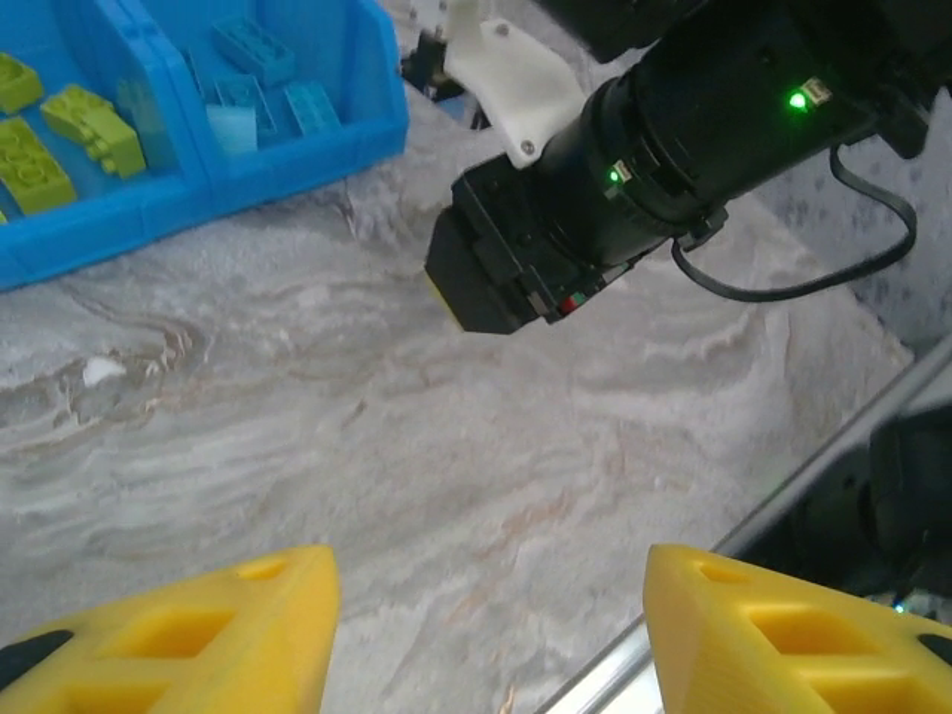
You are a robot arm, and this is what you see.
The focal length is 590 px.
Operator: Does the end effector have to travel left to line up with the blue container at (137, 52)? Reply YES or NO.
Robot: YES
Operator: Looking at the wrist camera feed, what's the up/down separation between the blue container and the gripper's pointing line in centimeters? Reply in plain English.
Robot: Looks like 8.6 cm up.
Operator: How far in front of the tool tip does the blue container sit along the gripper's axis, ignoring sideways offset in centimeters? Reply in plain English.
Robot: It's 28.7 cm.
